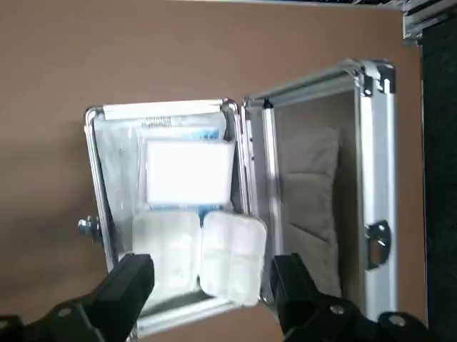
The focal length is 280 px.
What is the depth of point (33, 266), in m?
0.357
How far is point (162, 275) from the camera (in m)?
0.316
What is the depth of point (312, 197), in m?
0.264
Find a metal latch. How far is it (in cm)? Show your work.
Position in the image: (378, 234)
Opposite edges: (378, 222), (380, 265)
Size in the image = sqrt((380 - 378)^2 + (265 - 222)^2) = 43 px
Physical size: about 2.9 cm
Depth = focal length * physical size / size in the image = 280 * 2.9 / 43 = 18.9 cm
